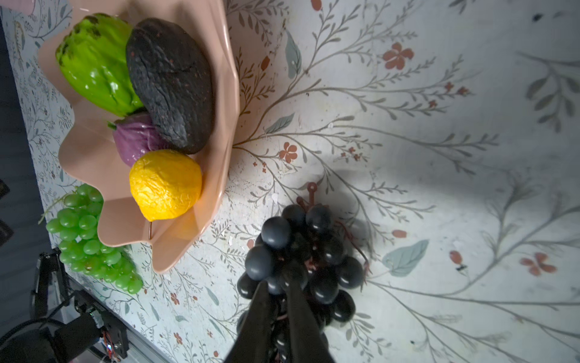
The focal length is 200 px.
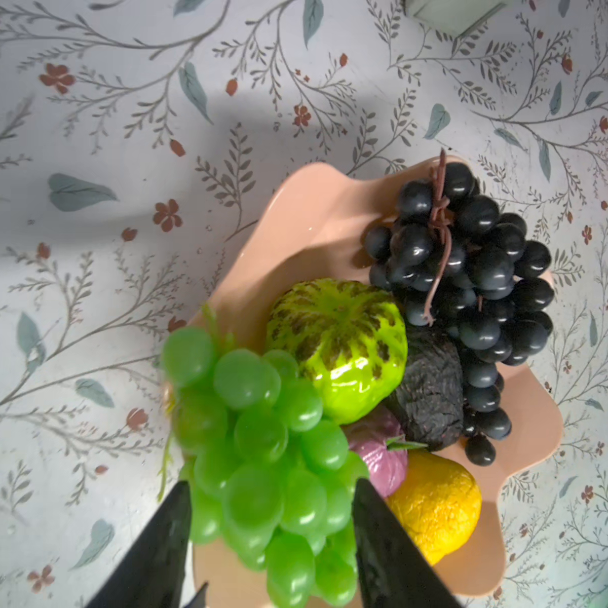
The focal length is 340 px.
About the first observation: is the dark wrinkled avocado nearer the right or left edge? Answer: Left
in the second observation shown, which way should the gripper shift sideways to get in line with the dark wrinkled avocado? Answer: Right
